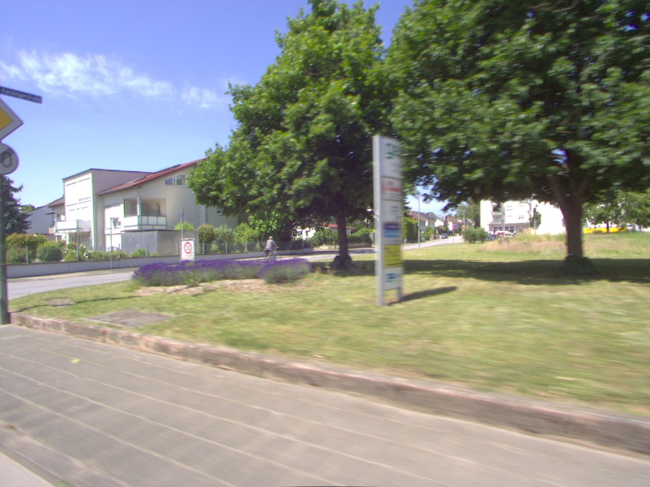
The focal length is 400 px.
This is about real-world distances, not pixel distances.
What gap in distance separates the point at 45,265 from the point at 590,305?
24.6m

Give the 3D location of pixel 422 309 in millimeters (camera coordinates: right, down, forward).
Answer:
(1568, 1026, 6379)

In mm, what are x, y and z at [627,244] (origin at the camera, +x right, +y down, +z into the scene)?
(21522, 88, 28184)

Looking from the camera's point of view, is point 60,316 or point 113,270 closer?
point 60,316

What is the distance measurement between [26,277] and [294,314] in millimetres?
19475

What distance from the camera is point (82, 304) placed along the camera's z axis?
8066mm

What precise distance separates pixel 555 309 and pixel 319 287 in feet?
17.7

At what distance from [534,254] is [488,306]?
2057cm

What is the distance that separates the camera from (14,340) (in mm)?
6290

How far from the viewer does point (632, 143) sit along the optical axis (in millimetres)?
8352

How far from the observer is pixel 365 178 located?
551 inches

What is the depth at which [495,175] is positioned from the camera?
8.80 metres

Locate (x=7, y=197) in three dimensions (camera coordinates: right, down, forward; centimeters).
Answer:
(-4682, -656, 5924)

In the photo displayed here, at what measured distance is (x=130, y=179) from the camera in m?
44.6

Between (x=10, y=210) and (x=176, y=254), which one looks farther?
(x=10, y=210)

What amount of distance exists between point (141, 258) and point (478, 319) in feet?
83.7

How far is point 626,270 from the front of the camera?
1316 centimetres

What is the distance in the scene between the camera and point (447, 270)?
14007mm

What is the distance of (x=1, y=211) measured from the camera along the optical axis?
58.3 meters

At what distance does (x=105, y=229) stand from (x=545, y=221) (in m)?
72.2

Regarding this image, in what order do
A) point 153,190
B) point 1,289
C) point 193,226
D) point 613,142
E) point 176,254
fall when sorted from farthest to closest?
point 153,190
point 193,226
point 176,254
point 1,289
point 613,142

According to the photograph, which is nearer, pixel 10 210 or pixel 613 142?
pixel 613 142

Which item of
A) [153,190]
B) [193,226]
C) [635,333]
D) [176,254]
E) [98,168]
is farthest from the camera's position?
[98,168]
